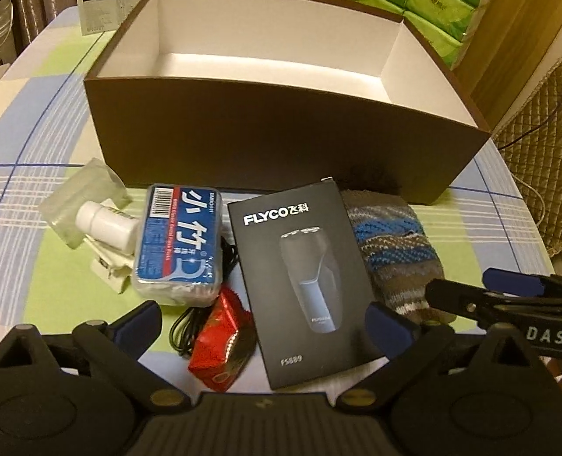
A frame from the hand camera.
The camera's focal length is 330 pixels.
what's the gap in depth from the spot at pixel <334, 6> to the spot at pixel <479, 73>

363 mm

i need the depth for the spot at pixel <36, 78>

335 mm

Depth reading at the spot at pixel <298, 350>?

182 mm

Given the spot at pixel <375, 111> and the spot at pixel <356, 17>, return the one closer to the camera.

The spot at pixel <375, 111>

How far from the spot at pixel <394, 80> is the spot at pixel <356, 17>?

106 mm

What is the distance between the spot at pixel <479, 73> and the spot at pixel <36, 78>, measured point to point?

1014 mm

